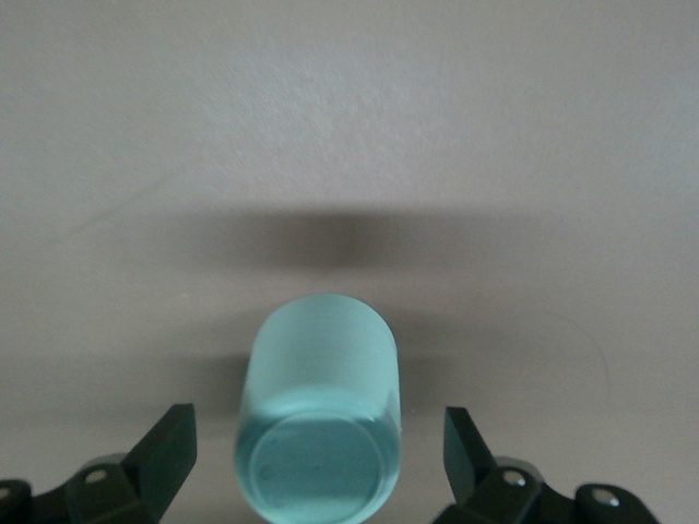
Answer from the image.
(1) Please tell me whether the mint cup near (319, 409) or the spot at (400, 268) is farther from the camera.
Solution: spot at (400, 268)
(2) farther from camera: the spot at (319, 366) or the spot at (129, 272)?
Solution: spot at (129, 272)
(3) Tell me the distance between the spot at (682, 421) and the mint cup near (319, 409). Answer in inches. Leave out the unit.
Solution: 9
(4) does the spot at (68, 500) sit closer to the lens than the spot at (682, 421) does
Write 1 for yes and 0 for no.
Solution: 1
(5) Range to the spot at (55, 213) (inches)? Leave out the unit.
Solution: 8
